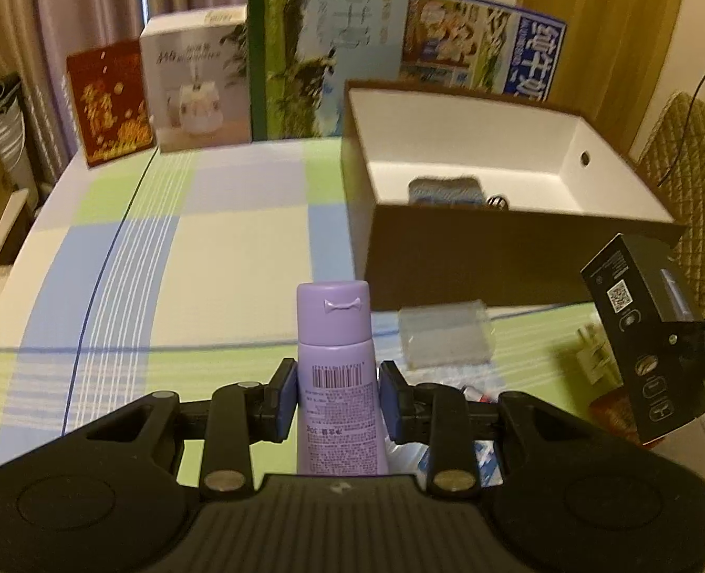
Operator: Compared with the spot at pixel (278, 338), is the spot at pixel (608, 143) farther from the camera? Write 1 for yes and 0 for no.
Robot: 1
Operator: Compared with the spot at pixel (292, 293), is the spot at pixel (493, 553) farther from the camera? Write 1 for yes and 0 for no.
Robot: 0
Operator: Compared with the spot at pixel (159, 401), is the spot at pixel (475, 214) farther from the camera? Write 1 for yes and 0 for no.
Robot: 1
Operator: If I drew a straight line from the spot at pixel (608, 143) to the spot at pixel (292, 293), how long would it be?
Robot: About 434 millimetres
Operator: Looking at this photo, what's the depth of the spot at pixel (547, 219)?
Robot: About 269 millimetres
